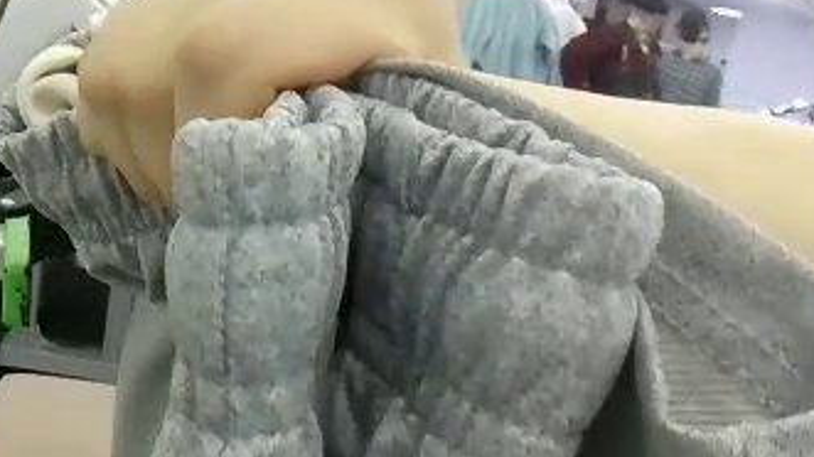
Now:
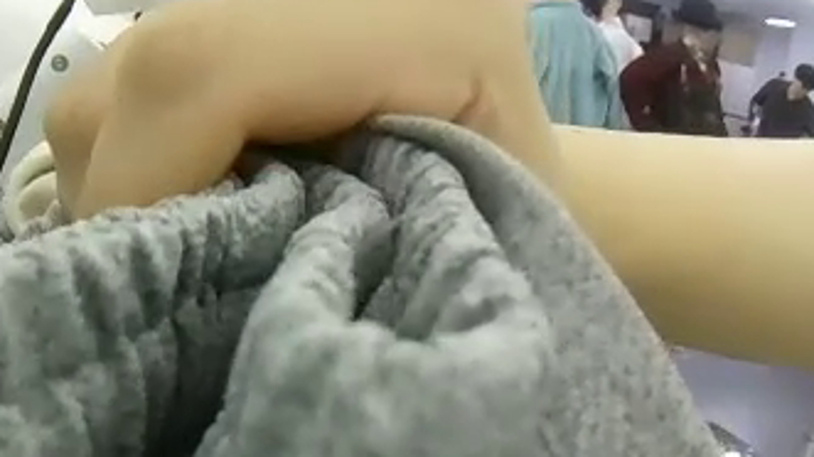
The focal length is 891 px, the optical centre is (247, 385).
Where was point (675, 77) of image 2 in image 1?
[615, 56]
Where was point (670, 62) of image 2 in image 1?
[612, 42]
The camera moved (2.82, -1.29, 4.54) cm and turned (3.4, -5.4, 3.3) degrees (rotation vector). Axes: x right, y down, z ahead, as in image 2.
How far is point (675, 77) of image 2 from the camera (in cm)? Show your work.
Match in image 1: (615, 56)
Lens distortion: too large to triangulate
Depth ~ 341.5 cm
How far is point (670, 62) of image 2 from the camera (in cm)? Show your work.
Match in image 1: (612, 42)
Lens distortion: too large to triangulate
Depth ~ 343.7 cm
